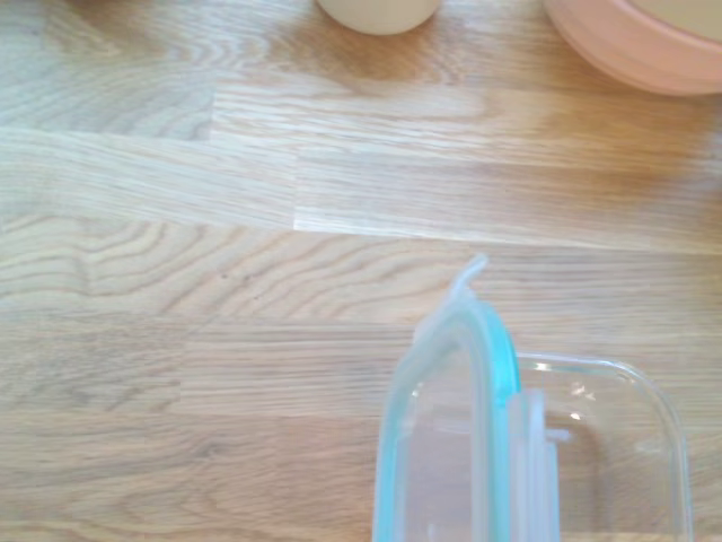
Input: what is distance of the point at (624, 496) to the camera
Answer in meters.
Output: 0.343 m
Input: Is the separation between the point at (231, 93) and the camera under 0.2 m?
Output: No
Input: How far off is the point at (649, 81) from whoever took this picture? Answer in meters.
Output: 0.386 m
Input: distance from camera to the point at (486, 171)? Answer in meters.
Output: 0.396 m
Input: Estimate the camera's range to the point at (600, 424). Answer in meters.
Output: 0.354 m
Input: Going by depth from the camera, is the point at (164, 41) the nearer one relative to the point at (232, 376)?
Output: No
